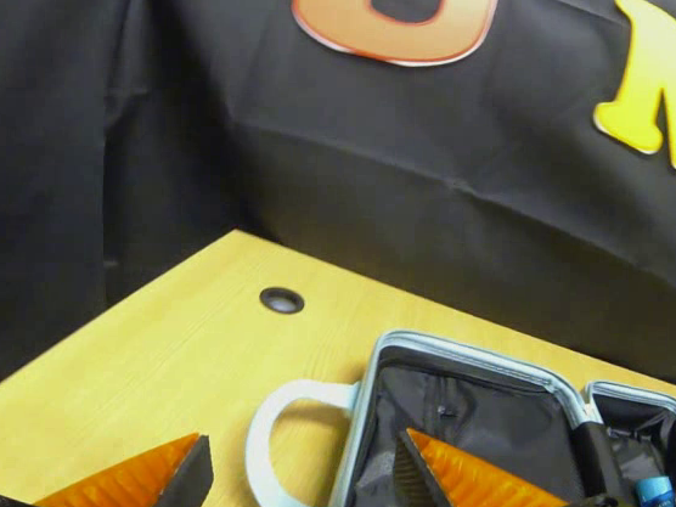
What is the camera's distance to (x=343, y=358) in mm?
349

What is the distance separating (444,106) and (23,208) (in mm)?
561

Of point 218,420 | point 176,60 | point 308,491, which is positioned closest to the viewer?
point 308,491

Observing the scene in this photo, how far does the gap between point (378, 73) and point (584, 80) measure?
26.9cm

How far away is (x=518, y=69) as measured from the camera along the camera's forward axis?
391 mm

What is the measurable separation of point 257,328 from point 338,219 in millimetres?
222

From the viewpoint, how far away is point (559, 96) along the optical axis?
0.387m

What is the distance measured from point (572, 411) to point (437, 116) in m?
0.394

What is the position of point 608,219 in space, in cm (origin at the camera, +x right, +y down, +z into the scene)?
(35.9, -5.7, 41.9)

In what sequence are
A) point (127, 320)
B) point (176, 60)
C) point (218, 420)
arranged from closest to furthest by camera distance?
point (218, 420), point (127, 320), point (176, 60)

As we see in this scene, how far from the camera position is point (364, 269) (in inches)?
21.03

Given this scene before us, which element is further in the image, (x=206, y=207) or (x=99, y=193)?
(x=206, y=207)

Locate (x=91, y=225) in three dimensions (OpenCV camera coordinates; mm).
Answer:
(-359, -53, 483)

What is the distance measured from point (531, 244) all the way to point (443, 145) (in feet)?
0.606

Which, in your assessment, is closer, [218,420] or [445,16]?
[218,420]

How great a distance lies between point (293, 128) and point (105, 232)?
360 millimetres

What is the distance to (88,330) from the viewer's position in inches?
10.74

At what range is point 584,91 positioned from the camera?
1.231 feet

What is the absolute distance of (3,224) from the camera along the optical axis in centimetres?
36.3

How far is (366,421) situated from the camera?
21.4 centimetres

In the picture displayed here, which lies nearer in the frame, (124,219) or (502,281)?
(502,281)

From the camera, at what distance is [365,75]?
43.9cm

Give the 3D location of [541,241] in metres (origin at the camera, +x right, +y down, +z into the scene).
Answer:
(0.267, -0.022, 0.456)
